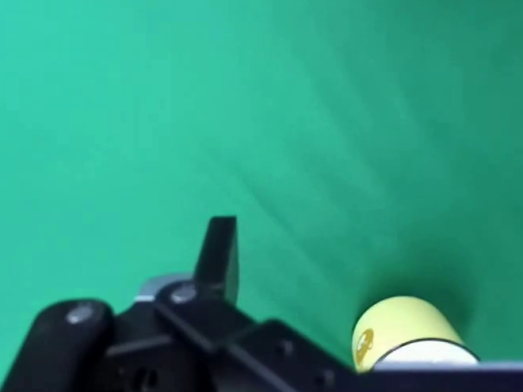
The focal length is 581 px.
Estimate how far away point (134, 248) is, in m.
0.482
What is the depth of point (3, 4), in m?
0.435
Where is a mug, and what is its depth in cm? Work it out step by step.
Location: (404, 326)
Endpoints: (352, 335), (453, 328)
Size in pixels = sqrt((453 - 352)^2 + (335 - 328)^2) = 101 px
True size: about 8.3 cm
Depth = focal length * true size / size in pixels = 581 * 8.3 / 101 = 47.7 cm
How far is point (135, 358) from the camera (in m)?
0.111
